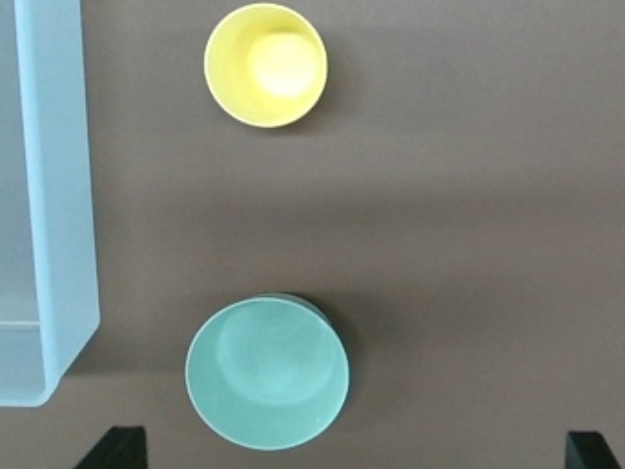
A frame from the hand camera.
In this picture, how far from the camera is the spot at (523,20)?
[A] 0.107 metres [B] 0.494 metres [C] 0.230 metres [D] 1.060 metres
[B]
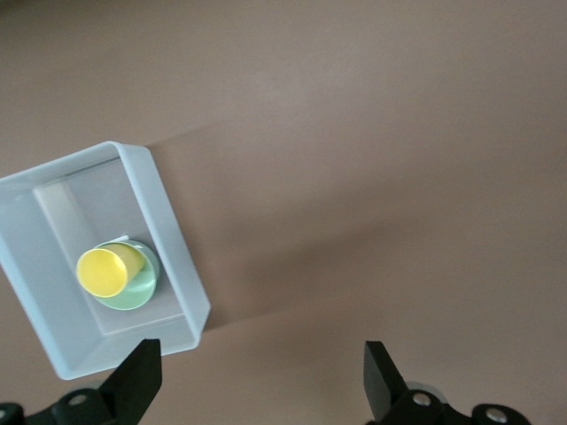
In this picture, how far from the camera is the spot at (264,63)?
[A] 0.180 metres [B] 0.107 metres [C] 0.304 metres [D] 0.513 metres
[D]
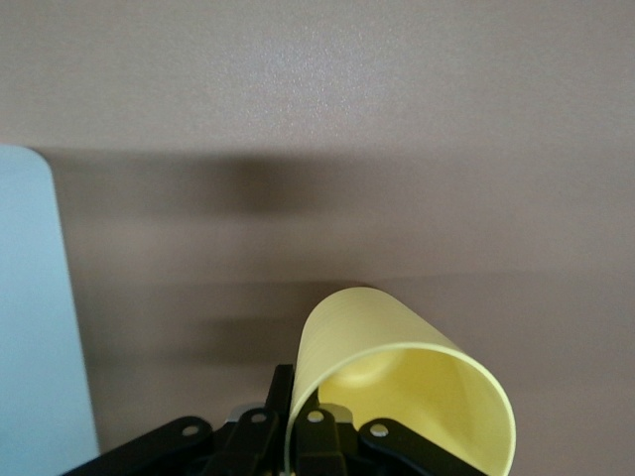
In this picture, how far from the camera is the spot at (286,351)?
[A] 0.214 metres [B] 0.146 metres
[A]
